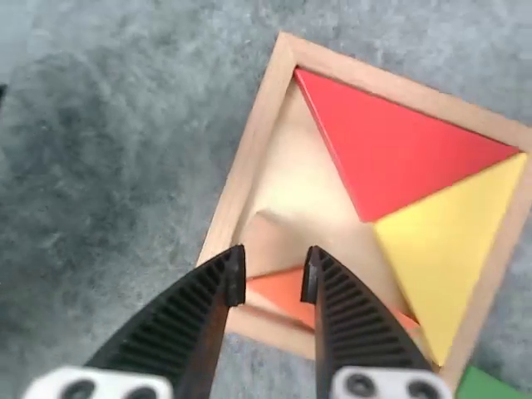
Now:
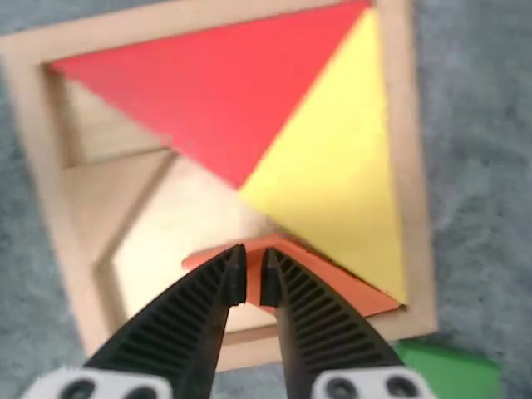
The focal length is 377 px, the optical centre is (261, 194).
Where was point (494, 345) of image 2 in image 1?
[526, 382]
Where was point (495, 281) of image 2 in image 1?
out of view
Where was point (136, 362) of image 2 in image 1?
on the gripper
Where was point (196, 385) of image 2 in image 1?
on the gripper
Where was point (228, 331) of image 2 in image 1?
hidden
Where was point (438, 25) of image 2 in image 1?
out of view
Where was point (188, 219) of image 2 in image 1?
[328, 216]
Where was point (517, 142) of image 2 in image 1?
out of view
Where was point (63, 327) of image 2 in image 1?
hidden
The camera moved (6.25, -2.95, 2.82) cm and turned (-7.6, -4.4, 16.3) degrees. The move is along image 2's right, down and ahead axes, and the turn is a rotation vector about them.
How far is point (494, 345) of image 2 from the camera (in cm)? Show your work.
In image 1: (526, 382)
Lens distortion: small
With the camera's turn undone = (526, 382) rotated by (7.6, 4.4, -16.3) degrees = (596, 248)
Parallax in x = 596 - 494 = 102 px
Pixels from centre = 596 - 261 = 335 px
Depth = (focal length · move right - pixels from centre · move ahead) / parallax = (377 · 6.25 - 335 · 2.82) / 102 = (2356.25 - 944.7) / 102 = 1411.55 / 102 = 13.8 cm
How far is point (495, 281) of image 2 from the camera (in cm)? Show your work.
In image 1: out of view, so can't triangulate
Depth ≈ 12.8 cm
